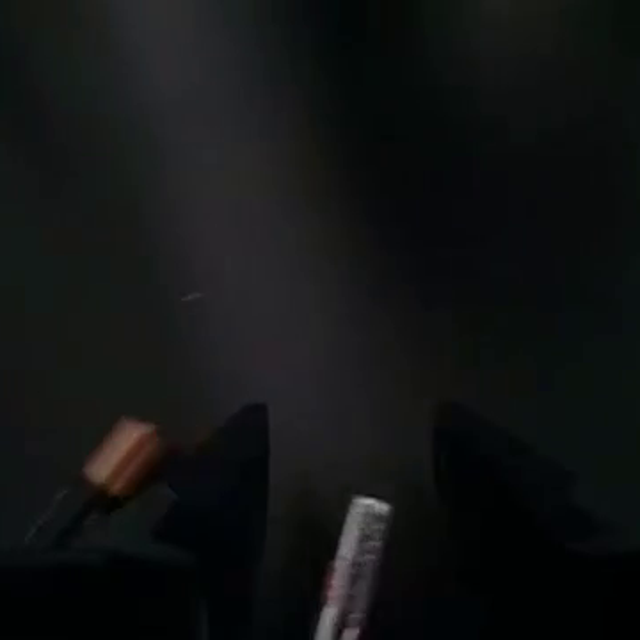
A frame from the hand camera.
Operator: How far is the silver battery near (356, 552) displaced sideways from the gripper fingers in inches? Tell me briefly.
Robot: Best guess: 0.2 inches right.
Operator: Is the copper-ended dark battery near (118, 456) beyond where the jaws end up after a 2 inches advance along their pointing direction?
Robot: nope
Operator: In the wrist camera image, what side-to-side and up-down translation aligns the tool tip with the copper-ended dark battery near (118, 456) in inches? Tell me briefly.
Robot: 2.0 inches left and 0.9 inches down in the tool frame.
Operator: How much more forward travel do the fingers need to be level with the silver battery near (356, 552) in inches? Tell me briefly.
Robot: Estimated 0.4 inches.
